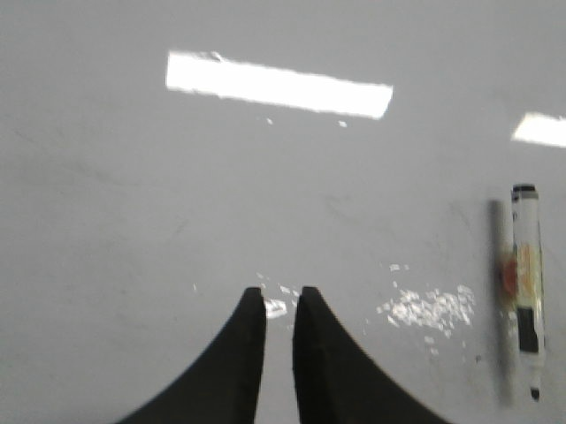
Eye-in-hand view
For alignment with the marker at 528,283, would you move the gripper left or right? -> From what I can see, right.
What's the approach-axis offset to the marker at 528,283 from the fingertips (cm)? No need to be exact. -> 15 centimeters in the pointing direction.
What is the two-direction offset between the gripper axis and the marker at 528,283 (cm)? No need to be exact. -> It's 16 centimeters to the right and 8 centimeters down.
